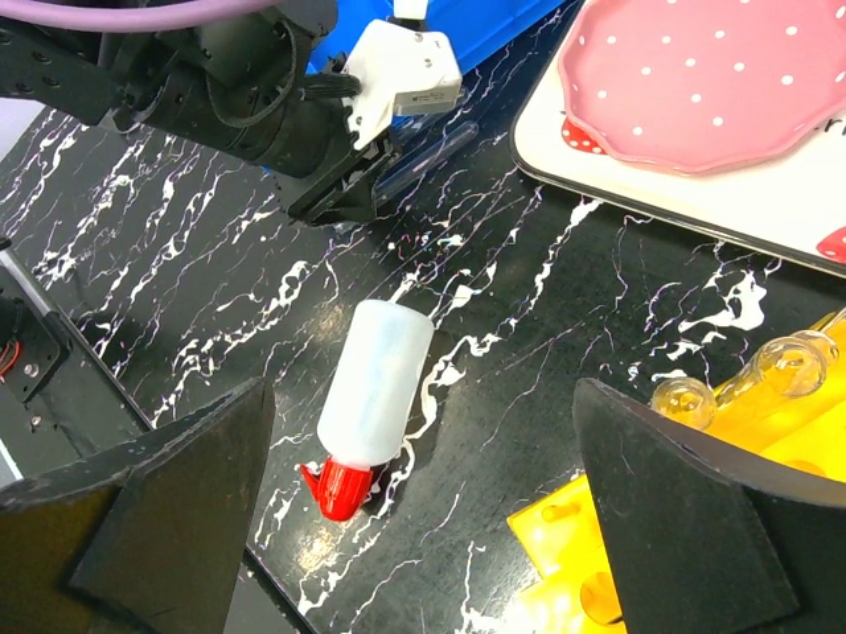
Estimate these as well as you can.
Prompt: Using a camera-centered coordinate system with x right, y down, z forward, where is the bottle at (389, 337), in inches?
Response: (-1.0, 0.4, 13.7)

